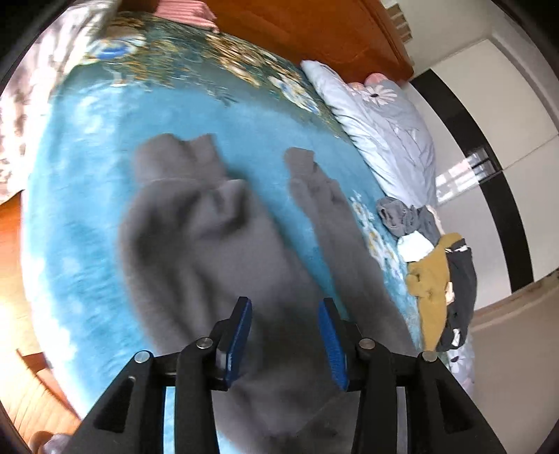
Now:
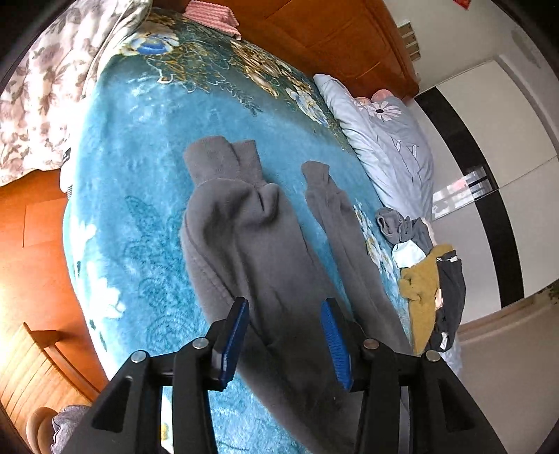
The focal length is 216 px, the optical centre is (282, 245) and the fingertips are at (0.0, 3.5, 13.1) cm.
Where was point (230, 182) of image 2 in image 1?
[175, 183]
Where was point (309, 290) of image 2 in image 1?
[292, 300]
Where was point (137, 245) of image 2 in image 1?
[82, 278]
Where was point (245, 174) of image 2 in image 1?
[202, 172]
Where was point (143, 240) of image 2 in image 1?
[86, 272]
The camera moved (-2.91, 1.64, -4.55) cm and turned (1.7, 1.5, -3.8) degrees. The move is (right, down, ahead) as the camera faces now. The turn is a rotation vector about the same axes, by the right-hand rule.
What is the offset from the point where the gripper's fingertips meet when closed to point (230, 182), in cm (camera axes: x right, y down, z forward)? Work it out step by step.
Same point in image 1: (175, 183)
Lens distortion: too large to triangulate
Estimated depth ≈ 15.9 cm
Right of the camera ≈ -4.0 cm
Down from the camera ≈ -4.9 cm
Offset = (right, down, depth) - fingertips = (-4.0, -4.9, 15.9) - (0.0, 3.5, 13.1) = (-4.0, -8.4, 2.8) cm
Is that point where the fingertips would close? no
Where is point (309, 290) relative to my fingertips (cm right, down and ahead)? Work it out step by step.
Same point in image 1: (292, 300)
Lens distortion: small
With the camera's turn undone = (292, 300) rotated by (-1.7, -1.5, 3.8) degrees = (282, 307)
Parallax in x = 282 - 309 = -27 px
Pixels from centre = 282 - 282 = 0 px
Depth = (focal length × move right - pixels from centre × move ahead) / parallax = (216 × (-2.91) - 0 × (-4.55)) / (-27) = (-628.56 - 0) / (-27) = -628.56 / (-27) = 23.3 cm
Right of the camera = (x - centre x) × depth / focal length = (309 - 282) × 23.3 / 216 = 2.9 cm
Down from the camera = (y - centre y) × depth / focal length = (290 - 245) × 23.3 / 216 = 4.9 cm
Offset = (right, down, depth) - fingertips = (2.9, 4.9, 23.3) - (0.0, 3.5, 13.1) = (2.9, 1.4, 10.2) cm
Is that point where the fingertips would close? no
